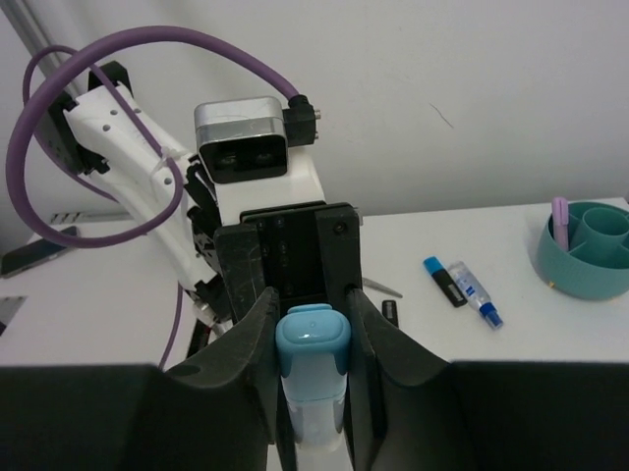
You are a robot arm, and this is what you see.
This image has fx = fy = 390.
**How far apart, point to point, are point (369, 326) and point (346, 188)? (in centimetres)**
79.6 centimetres

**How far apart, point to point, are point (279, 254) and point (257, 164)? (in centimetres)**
5.1 centimetres

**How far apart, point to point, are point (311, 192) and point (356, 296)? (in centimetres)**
9.8 centimetres

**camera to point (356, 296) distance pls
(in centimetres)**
13.4 centimetres

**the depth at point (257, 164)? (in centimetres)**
20.1 centimetres

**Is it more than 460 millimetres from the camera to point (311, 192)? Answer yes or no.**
no

